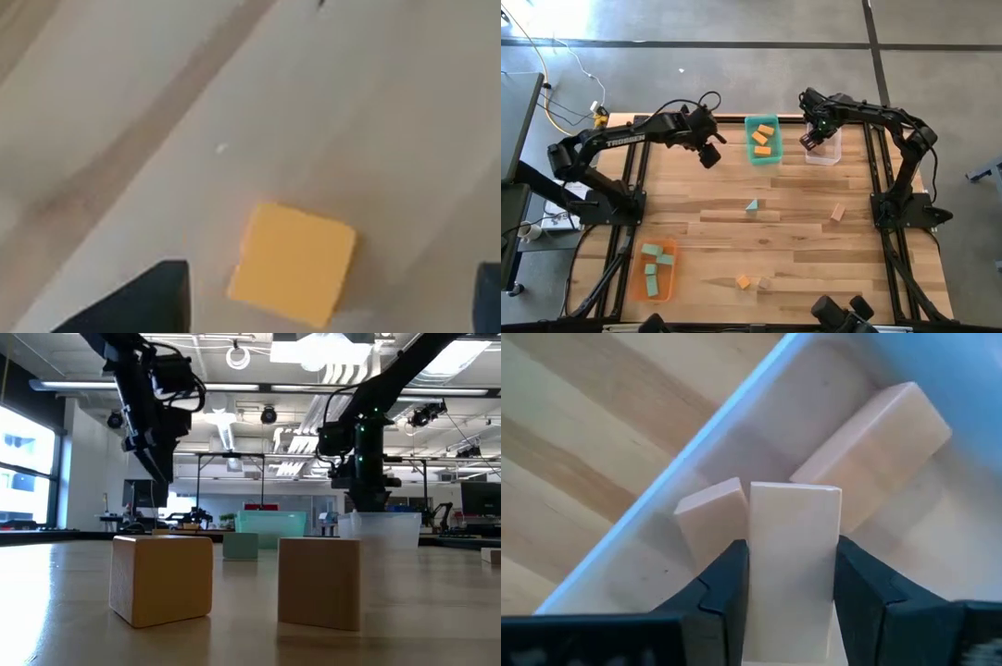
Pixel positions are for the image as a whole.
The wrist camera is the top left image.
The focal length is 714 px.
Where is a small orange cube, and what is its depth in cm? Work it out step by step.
Pixel: (292, 262)
Endpoints: (240, 247), (345, 280)
Apparent size = sqrt((345 - 240)**2 + (280 - 247)**2) = 110 px
Physical size ~ 3.1 cm
Depth = focal length * physical size / apparent size = 714 * 3.1 / 110 = 20.1 cm
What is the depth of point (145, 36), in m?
0.240
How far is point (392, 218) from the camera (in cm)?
22.7
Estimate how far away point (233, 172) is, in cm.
23.3
